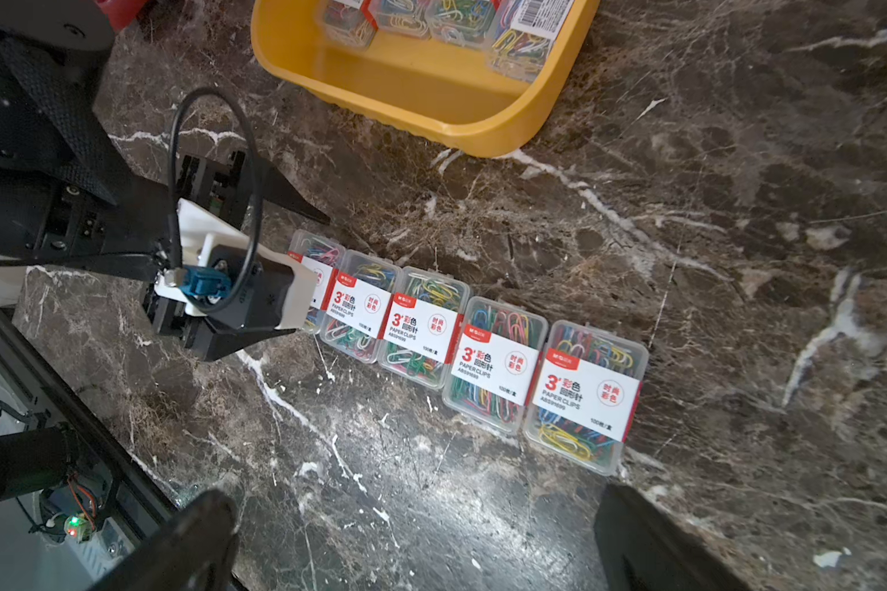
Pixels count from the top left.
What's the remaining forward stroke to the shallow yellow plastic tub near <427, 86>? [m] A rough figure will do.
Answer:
The shallow yellow plastic tub near <427, 86>: 0.27 metres.
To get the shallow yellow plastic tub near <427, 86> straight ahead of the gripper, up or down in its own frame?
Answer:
Go up.
